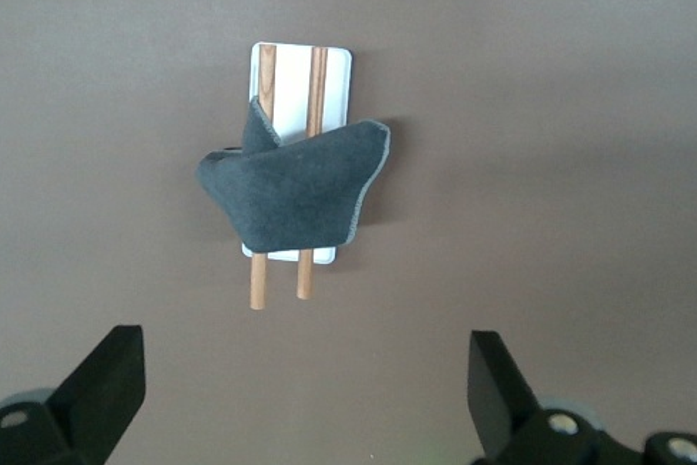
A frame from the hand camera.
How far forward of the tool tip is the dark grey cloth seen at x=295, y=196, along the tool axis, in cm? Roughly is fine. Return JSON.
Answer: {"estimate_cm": 31}
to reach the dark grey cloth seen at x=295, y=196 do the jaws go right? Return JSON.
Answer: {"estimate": false}
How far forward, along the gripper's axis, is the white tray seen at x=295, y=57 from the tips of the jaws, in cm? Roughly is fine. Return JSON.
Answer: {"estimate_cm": 40}
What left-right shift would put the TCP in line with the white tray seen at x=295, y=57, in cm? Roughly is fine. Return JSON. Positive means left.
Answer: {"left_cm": 4}
